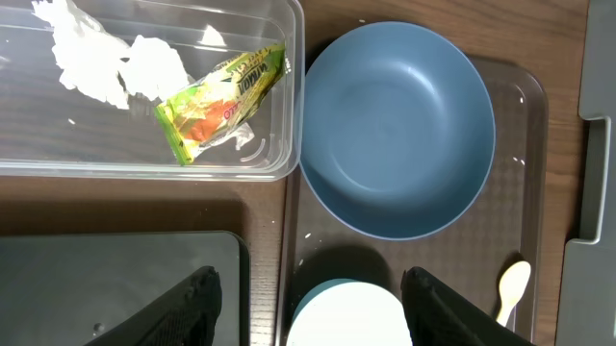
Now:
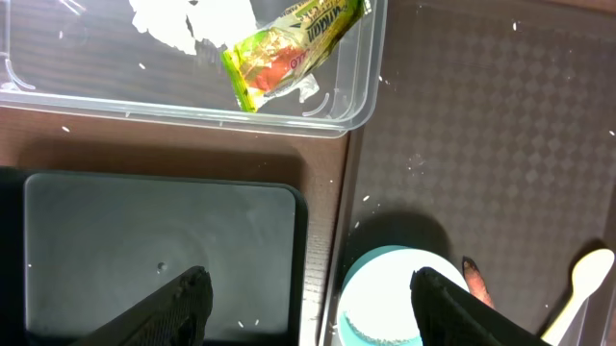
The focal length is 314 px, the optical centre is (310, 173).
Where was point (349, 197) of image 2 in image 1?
[291, 236]
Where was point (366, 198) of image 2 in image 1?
[307, 235]
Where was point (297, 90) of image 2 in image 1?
[233, 138]
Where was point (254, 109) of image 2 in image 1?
[190, 159]
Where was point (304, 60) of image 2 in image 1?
[236, 112]
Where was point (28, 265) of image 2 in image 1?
out of view
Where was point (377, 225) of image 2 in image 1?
[321, 260]
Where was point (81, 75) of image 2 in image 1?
[2, 133]
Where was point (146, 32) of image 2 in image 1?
[75, 89]
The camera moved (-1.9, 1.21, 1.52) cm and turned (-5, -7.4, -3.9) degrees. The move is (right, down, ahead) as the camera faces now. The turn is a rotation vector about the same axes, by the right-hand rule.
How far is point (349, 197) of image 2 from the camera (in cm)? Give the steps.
Same point in image 1: (291, 236)
Lens distortion: small
Without the rotation = (291, 236) rotated by (5, 7.4, 3.9) degrees = (328, 208)
Parallax in x = 328 - 349 = -21 px
Pixels from centre = 328 - 310 = 18 px
Depth = (focal length · move right - pixels from centre · move ahead) / parallax = (314 · (-1.9) - 18 · 1.52) / (-21) = (-596.6 - 27.36) / (-21) = -623.96 / (-21) = 29.7 cm
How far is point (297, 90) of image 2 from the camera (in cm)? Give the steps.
Same point in image 1: (233, 138)
Lens distortion: small
Without the rotation = (233, 138) rotated by (5, 7.4, 3.9) degrees = (278, 107)
Parallax in x = 278 - 297 = -19 px
Pixels from centre = 278 - 310 = -32 px
Depth = (focal length · move right - pixels from centre · move ahead) / parallax = (314 · (-1.9) - (-32) · 1.52) / (-19) = (-596.6 - (-48.64)) / (-19) = -547.96 / (-19) = 28.8 cm
